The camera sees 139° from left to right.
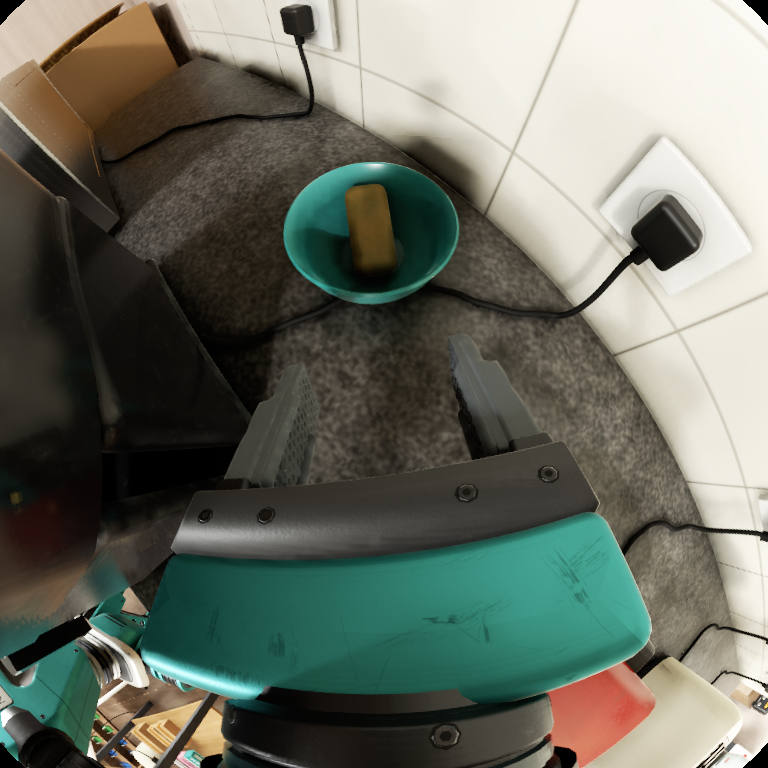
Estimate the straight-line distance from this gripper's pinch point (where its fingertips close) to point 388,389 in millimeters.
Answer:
106

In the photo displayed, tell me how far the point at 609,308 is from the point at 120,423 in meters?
0.352

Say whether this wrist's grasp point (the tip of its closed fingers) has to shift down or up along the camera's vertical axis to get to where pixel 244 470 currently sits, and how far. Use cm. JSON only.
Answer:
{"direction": "down", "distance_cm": 3.2}

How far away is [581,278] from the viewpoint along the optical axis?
242mm

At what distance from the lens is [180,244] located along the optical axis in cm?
28.1

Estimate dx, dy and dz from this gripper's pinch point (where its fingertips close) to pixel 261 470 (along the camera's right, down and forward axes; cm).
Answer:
(-3.6, 3.1, -6.3)

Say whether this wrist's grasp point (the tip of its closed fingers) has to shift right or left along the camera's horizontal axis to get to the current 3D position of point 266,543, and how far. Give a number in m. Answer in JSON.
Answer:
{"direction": "left", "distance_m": 0.022}

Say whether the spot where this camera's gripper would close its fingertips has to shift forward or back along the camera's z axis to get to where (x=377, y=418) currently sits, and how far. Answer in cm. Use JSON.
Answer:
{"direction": "forward", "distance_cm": 10.2}

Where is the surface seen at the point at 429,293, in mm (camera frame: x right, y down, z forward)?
(40, -80, 271)

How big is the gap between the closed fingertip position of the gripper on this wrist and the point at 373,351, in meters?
0.112

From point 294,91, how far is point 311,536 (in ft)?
1.870

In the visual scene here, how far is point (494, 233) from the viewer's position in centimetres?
28.2

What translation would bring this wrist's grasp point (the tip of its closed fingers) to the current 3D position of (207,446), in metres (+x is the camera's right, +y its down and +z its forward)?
(-0.111, 0.045, 0.025)

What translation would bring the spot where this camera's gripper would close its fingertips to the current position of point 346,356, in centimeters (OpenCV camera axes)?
(-2.9, -1.8, 10.9)

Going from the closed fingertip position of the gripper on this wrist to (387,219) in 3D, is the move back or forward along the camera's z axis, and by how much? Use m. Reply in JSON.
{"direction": "forward", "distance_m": 0.081}

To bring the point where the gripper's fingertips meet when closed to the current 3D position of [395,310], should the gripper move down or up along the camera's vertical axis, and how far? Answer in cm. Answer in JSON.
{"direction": "up", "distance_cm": 5.9}

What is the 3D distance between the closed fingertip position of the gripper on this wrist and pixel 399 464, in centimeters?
12.0

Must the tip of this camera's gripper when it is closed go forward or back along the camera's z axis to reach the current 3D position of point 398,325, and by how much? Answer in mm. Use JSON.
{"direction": "forward", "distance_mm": 113}

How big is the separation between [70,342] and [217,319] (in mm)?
199

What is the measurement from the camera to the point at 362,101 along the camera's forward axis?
26.8 centimetres
